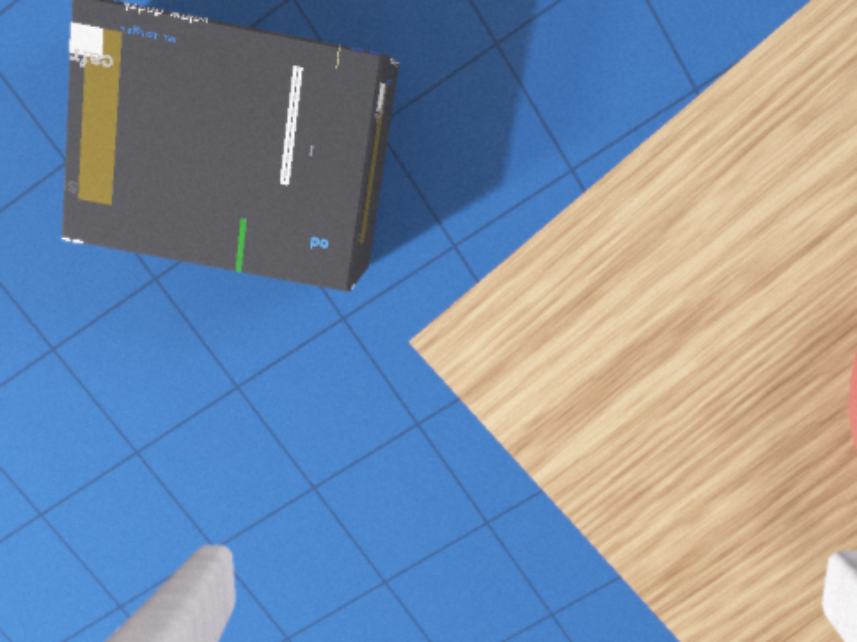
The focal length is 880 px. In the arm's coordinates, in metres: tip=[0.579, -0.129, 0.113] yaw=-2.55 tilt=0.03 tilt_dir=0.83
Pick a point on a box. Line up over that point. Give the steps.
Box: at (224, 144)
Going straight down, the gripper lands at: (506, 322)
Offset right in the image: about -0.070 m
Offset up in the image: about 0.052 m
Image right, in the arm's axes = (cos(yaw), sin(yaw)) = (cos(-2.55), sin(-2.55)) = (-0.830, -0.558)
Image up, in the arm's axes = (-sin(yaw), cos(yaw)) = (0.558, -0.830)
Move = offset right * image right + offset up * image up = -0.070 * (-0.830, -0.558) + 0.052 * (0.558, -0.830) = (0.087, -0.004) m
New position = tip + move = (0.579, -0.129) + (0.087, -0.004) = (0.666, -0.133) m
Distance to move = sqrt(0.087^2 + (-0.004)^2) = 0.087 m
Already lined up (within 0.02 m)? 0.087 >= 0.02, so no
